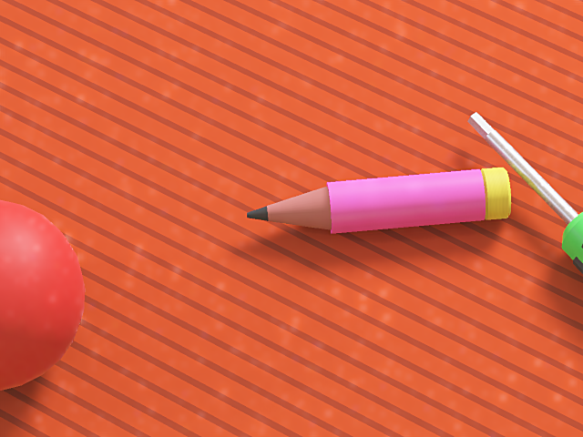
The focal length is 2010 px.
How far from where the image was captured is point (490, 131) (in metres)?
0.714

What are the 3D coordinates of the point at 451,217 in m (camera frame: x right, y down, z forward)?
(0.055, 0.000, 0.698)

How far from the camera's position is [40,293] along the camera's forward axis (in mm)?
638

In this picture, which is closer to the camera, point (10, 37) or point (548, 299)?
point (548, 299)

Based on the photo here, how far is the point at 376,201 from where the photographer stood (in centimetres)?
69.4

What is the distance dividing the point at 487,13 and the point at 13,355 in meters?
0.235

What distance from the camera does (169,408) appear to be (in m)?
0.671

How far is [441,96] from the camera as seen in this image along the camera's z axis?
738mm

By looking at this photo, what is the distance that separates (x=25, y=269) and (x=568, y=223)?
19.0 centimetres

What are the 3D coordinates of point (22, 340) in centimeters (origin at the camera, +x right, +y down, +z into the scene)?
(-8.5, 3.9, 63.7)

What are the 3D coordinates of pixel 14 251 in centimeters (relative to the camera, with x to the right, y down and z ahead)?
(-8.8, 1.1, 63.8)

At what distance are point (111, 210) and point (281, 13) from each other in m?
0.106

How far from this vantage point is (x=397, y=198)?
69.4cm

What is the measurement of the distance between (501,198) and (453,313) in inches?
1.72

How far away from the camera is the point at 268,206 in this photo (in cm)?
70.0

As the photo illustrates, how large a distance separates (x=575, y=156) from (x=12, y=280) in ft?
0.702

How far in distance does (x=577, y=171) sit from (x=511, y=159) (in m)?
0.028

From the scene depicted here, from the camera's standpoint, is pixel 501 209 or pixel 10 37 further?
pixel 10 37

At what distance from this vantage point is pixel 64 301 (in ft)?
2.116

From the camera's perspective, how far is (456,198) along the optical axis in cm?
69.5
